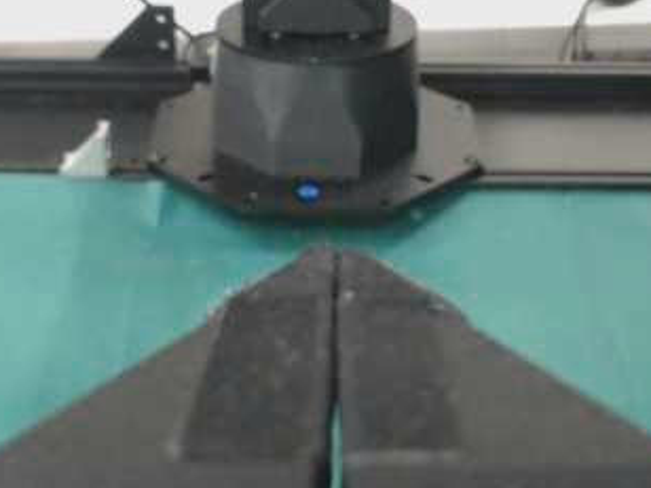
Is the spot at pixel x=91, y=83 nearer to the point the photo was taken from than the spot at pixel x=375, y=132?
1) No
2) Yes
1
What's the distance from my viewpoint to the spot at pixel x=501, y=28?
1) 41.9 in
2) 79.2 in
1
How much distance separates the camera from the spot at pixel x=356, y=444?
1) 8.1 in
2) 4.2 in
2
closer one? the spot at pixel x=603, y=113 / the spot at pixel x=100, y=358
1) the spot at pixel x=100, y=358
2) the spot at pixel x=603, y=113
1
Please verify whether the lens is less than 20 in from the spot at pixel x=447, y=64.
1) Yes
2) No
2
